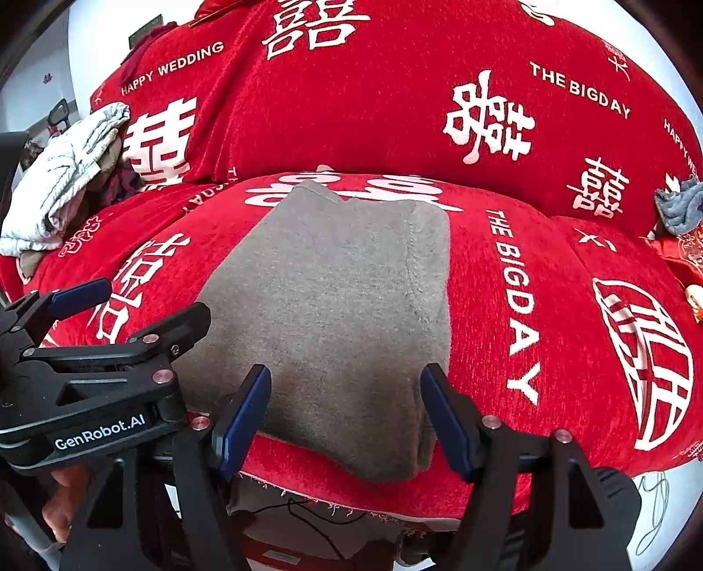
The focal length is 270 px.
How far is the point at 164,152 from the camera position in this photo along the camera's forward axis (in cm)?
56.4

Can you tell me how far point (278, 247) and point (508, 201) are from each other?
1.515 feet

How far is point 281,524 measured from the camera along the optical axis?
45.3 centimetres

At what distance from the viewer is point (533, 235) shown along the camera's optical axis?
1.094 feet

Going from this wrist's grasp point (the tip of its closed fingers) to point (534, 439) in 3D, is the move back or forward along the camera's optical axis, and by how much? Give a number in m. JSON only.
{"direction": "back", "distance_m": 0.064}

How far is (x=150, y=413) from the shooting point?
65 millimetres

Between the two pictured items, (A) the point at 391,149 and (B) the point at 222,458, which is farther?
(A) the point at 391,149

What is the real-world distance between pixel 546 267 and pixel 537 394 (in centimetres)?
17.8

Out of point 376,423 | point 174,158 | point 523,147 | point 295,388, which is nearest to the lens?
point 376,423

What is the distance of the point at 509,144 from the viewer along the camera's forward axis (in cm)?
39.1

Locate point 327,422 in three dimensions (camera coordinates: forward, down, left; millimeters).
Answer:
(134, 66, 9)

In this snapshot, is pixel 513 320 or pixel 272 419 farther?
pixel 513 320

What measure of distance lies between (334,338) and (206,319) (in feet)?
0.274

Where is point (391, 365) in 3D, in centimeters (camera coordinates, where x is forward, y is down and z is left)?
(15.6, 3.9, -2.8)

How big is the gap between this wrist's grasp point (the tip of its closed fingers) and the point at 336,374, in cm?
3.1

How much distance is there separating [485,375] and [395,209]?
188mm

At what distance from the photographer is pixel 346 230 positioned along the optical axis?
256mm

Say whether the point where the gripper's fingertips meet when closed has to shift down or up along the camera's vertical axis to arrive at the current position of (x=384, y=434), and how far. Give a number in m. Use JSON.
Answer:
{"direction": "down", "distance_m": 0.032}

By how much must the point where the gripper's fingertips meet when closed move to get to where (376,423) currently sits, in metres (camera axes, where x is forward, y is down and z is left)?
(0.001, 0.028, -0.015)

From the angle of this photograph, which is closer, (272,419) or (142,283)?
(272,419)

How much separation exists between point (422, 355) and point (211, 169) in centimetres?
69.4

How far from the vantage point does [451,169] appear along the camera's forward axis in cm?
46.9

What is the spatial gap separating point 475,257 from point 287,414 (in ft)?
0.842

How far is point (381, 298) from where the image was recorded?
0.632ft

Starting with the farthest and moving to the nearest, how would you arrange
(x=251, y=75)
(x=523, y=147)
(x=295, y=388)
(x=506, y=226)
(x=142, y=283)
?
1. (x=251, y=75)
2. (x=523, y=147)
3. (x=506, y=226)
4. (x=142, y=283)
5. (x=295, y=388)

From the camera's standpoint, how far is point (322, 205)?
1.003 ft

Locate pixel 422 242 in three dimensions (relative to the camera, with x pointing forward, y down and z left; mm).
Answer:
(226, -50, -68)
